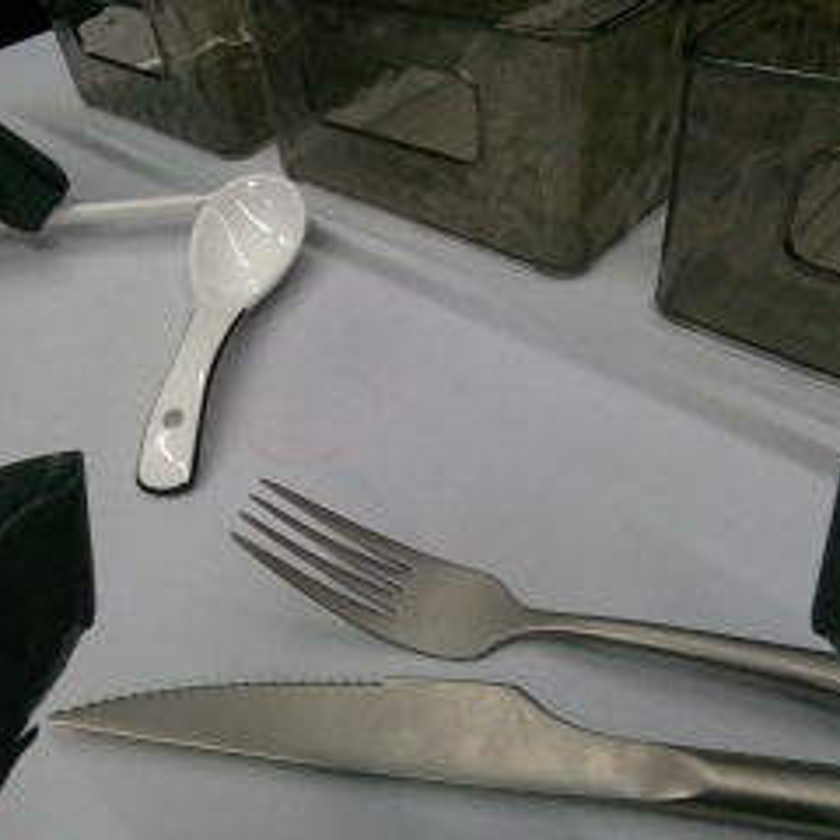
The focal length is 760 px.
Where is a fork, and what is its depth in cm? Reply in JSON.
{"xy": [432, 603], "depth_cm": 16.7}
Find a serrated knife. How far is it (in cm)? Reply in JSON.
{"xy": [407, 726], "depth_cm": 14.9}
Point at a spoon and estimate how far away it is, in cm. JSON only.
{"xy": [253, 215], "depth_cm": 27.2}
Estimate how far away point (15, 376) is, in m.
0.255
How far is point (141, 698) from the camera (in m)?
0.161
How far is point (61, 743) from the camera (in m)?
0.159
